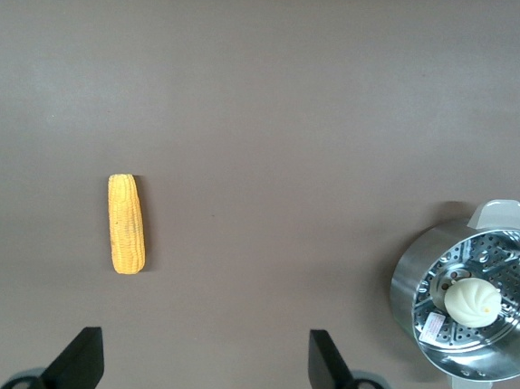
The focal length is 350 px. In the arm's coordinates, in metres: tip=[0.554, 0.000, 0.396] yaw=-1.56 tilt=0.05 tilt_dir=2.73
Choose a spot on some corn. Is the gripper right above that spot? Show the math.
Corn: pixel (126, 227)
Going straight down, the gripper lands at: (227, 208)
Offset right in the picture ≈ -0.151 m
Offset up in the picture ≈ -0.021 m
Picture right, in the arm's axes = (cos(yaw), sin(yaw)) = (cos(-1.56), sin(-1.56)) = (0.011, -1.000)
Picture up, in the arm's axes = (-sin(yaw), cos(yaw)) = (1.000, 0.011)
Move = offset right * picture right + offset up * picture up = -0.151 * (0.011, -1.000) + (-0.021) * (1.000, 0.011) = (-0.023, 0.151) m
New position = tip + move = (0.554, 0.000) + (-0.023, 0.151) = (0.531, 0.151) m
Distance to move = sqrt((-0.023)^2 + 0.151^2) = 0.153 m
Lined up (within 0.02 m)? 0.153 >= 0.02, so no
